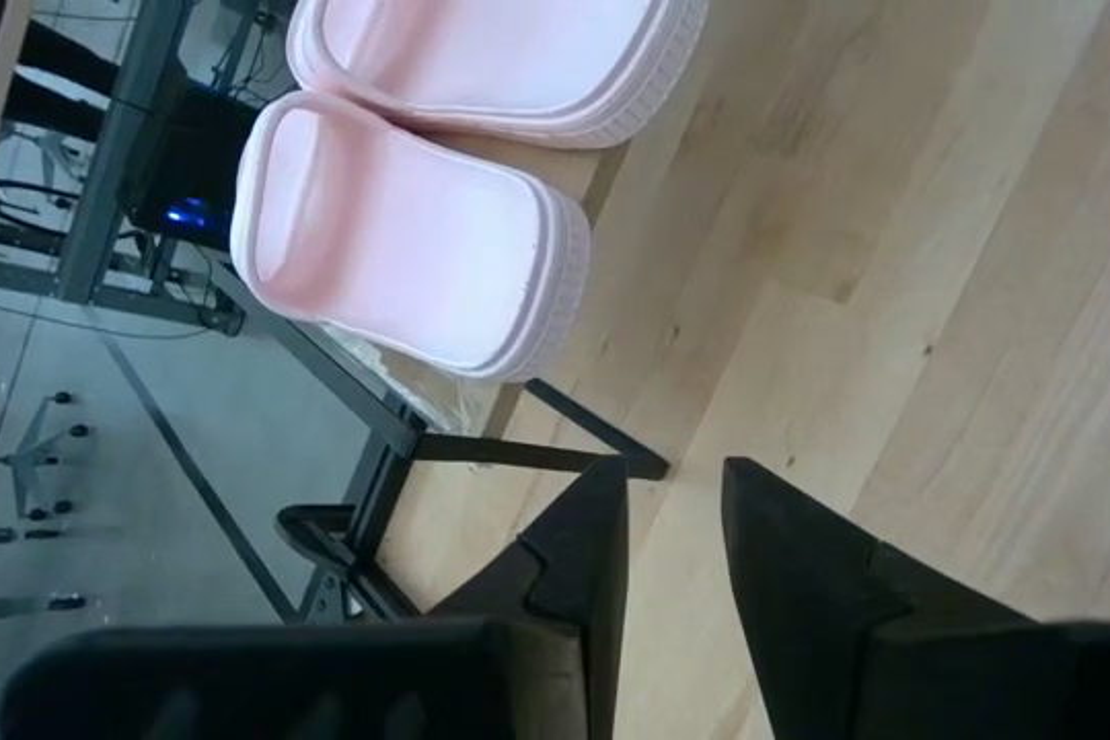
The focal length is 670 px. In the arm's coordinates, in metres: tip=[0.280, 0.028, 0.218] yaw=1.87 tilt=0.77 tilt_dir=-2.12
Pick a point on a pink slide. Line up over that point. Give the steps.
Pink slide: at (405, 243)
Going straight down, the gripper lands at: (922, 504)
Offset right in the picture ≈ -0.157 m
Offset up in the picture ≈ 0.102 m
Picture right, in the arm's axes = (cos(yaw), sin(yaw)) = (cos(1.87), sin(1.87)) = (-0.295, 0.956)
Picture up, in the arm's axes = (-sin(yaw), cos(yaw)) = (-0.956, -0.295)
Move = offset right × picture right + offset up × picture up = -0.157 × (-0.295, 0.956) + 0.102 × (-0.956, -0.295) = (-0.051, -0.180) m
New position = tip + move = (0.280, 0.028) + (-0.051, -0.180) = (0.229, -0.152) m
Distance to move = √((-0.051)² + (-0.180)²) = 0.187 m
Lined up to begin with (within 0.02 m)? 0.187 ≥ 0.02, so no
